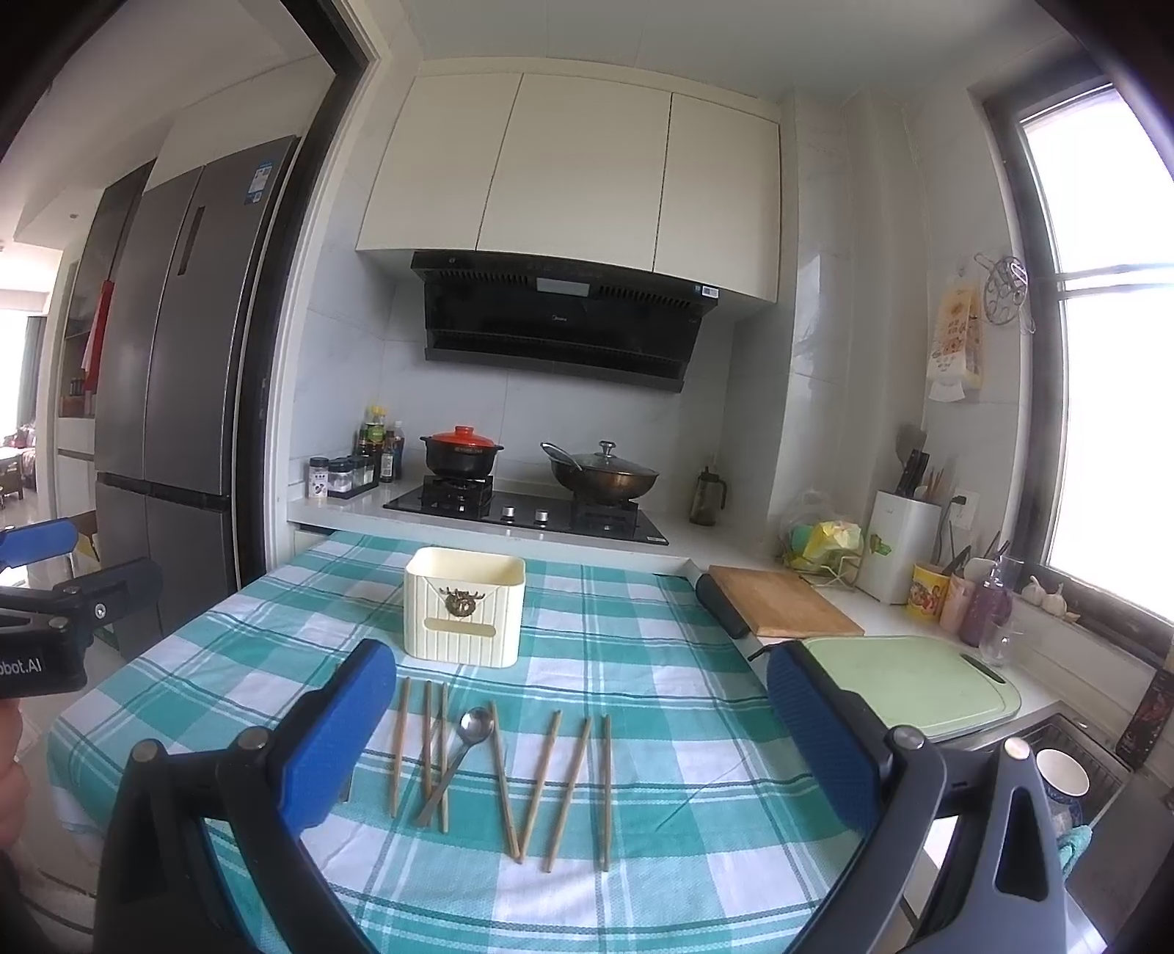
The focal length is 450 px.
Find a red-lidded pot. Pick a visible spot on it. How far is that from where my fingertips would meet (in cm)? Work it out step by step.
Where the fingertips would meet: pixel (583, 632), depth ≈ 12.9 cm
Red-lidded pot: pixel (458, 452), depth ≈ 123.4 cm
Ahead = object depth - fingertip depth = 123.4 - 12.9 = 110.5 cm
Right of the fingertips ≈ -34.1 cm
Down from the fingertips ≈ -19.2 cm
Straight-line distance = √(ahead² + right² + down²) = √(110.5² + (-34.1)² + (-19.2)²) = 117.2 cm
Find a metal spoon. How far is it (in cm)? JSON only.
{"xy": [475, 726], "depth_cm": 43.9}
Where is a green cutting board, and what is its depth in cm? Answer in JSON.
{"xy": [915, 680], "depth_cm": 48.2}
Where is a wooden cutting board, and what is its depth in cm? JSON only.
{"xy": [776, 604], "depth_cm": 74.4}
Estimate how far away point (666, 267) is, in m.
1.119
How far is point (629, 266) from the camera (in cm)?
111.6
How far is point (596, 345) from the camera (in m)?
1.393
